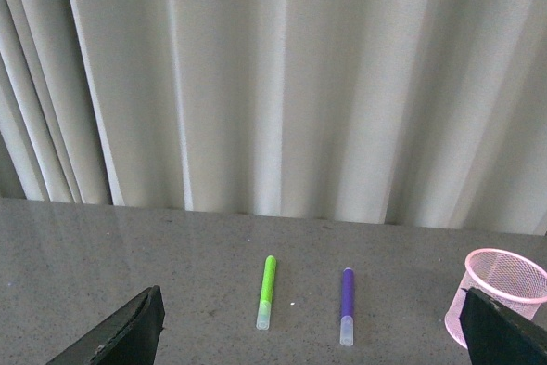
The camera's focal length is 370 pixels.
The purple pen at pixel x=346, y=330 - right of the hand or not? Yes.
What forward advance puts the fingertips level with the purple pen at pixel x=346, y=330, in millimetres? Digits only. 244
